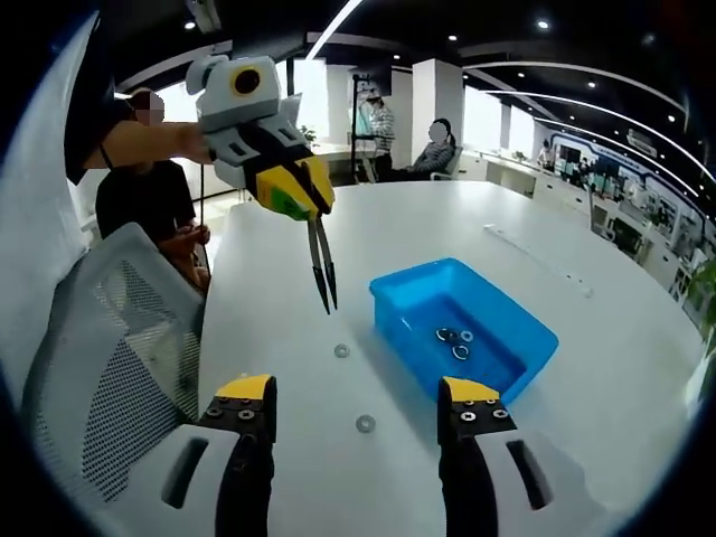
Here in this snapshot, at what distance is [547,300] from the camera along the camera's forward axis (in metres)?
0.278

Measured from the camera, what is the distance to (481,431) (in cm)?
5.9

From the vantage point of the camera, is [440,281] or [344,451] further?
[440,281]

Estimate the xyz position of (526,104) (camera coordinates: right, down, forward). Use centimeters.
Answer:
(420.2, -428.0, 366.9)

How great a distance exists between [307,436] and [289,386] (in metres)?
0.052

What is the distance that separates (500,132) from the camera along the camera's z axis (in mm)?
4091

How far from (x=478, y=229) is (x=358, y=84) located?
1.856m

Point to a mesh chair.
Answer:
(113,370)

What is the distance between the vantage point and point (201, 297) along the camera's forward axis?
287mm

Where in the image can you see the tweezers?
[322,267]

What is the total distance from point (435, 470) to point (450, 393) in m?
0.102

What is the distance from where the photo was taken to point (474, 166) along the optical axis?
2.838 m

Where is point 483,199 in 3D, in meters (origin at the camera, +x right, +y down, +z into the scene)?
(0.430, -0.258, 0.715)

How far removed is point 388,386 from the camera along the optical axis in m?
0.191

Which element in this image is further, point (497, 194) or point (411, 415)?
point (497, 194)

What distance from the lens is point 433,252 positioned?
0.394 m

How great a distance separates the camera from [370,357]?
219mm

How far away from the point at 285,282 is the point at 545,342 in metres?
0.323

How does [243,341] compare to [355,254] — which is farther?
[355,254]
